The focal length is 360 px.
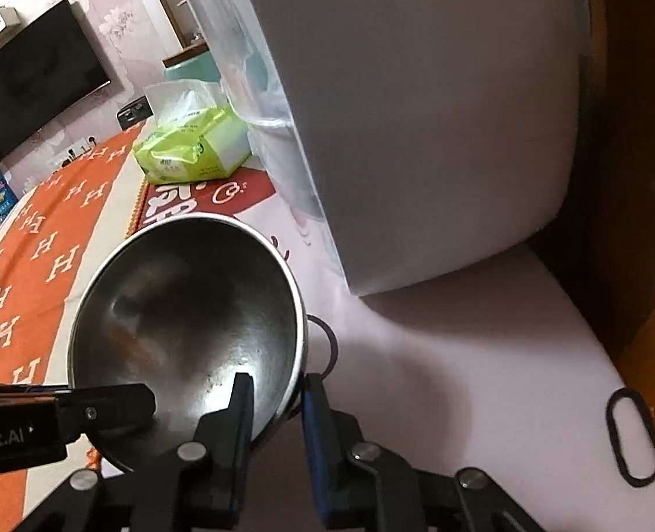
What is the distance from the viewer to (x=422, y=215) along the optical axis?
144 millimetres

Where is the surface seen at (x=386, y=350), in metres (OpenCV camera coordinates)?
(0.031, 0.042, 0.176)

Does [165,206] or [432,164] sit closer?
[432,164]

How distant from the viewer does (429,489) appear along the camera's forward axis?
0.223ft

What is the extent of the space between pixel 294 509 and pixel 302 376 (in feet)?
0.23

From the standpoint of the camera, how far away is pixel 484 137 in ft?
0.41

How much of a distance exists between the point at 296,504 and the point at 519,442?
10.2 cm

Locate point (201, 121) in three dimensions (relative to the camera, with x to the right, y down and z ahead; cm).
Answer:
(-12.8, -15.5, 33.7)

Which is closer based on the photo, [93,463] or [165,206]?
[93,463]

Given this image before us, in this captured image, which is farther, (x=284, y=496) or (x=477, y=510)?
(x=284, y=496)

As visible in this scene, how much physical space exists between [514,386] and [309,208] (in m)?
0.12

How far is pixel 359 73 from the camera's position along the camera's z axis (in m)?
0.10

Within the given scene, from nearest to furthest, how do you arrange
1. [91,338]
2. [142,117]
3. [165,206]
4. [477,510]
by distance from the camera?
[477,510], [91,338], [165,206], [142,117]

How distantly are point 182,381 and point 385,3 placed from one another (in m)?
0.17

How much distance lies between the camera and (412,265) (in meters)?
0.17

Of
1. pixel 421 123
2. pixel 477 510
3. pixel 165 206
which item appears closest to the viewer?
pixel 477 510

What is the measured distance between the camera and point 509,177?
141 mm

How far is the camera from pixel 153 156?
0.35 m

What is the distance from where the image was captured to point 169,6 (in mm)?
1328

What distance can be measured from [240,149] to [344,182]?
0.27m

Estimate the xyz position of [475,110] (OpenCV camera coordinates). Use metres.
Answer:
(0.056, -0.057, 0.116)

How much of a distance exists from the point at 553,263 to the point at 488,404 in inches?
4.00

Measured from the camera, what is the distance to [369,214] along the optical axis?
5.42 inches
